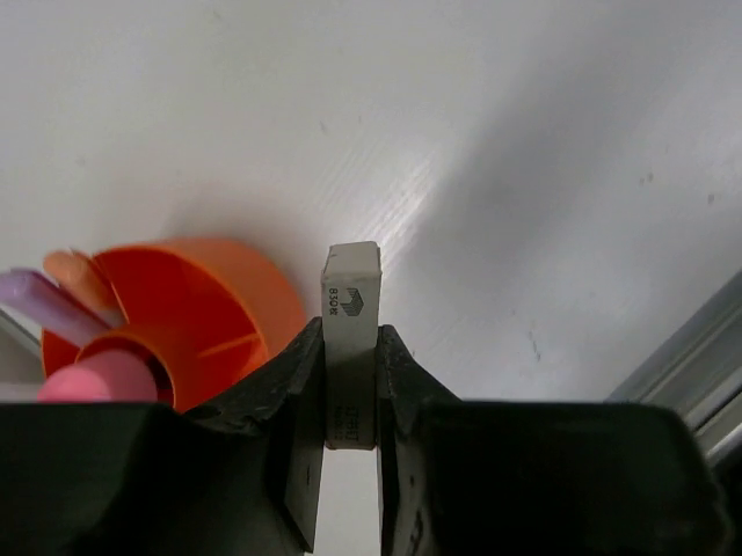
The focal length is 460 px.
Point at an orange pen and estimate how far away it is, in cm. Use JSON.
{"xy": [75, 272], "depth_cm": 22.9}
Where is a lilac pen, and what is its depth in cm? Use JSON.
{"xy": [27, 292], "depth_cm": 22.4}
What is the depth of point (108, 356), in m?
0.22
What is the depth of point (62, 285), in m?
0.24
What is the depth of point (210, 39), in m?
0.32
